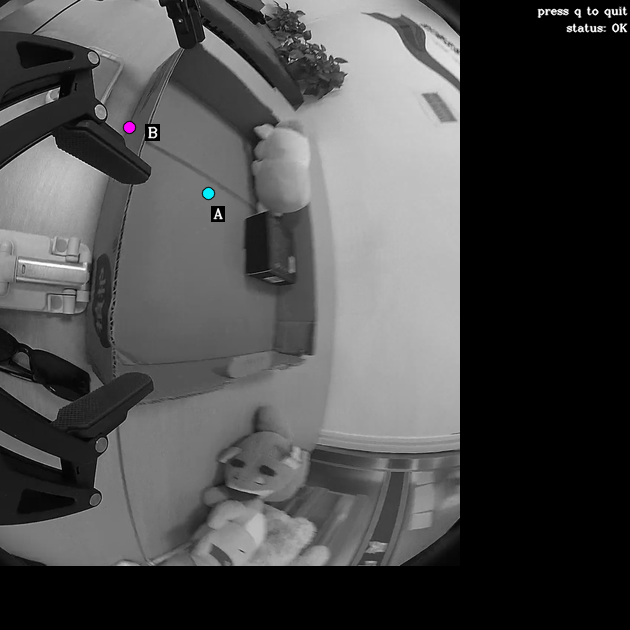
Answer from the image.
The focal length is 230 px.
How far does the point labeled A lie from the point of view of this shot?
12.2 inches.
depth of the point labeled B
The camera is 8.1 inches from the point labeled B.
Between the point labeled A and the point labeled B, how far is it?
Straight line: 5.8 inches.
